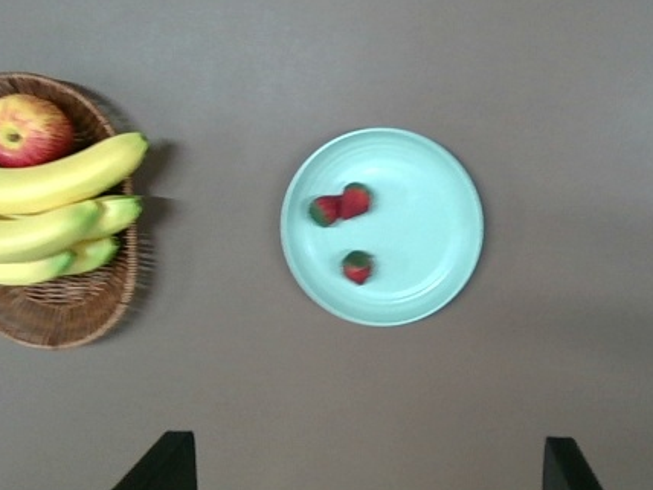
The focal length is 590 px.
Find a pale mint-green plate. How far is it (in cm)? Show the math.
Position in the image: (421, 229)
Edges: (281, 227), (482, 227)
Span in pixels = 482 − 281 = 201 px
Actual span ≈ 20.0 cm
Distance from the camera = focal length × actual span ÷ span in pixels = 590 × 20.0 ÷ 201 = 58.7 cm
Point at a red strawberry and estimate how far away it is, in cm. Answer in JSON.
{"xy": [357, 264], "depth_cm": 59.3}
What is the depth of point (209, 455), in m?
0.669
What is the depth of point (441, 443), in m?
0.654
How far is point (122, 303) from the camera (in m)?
0.601
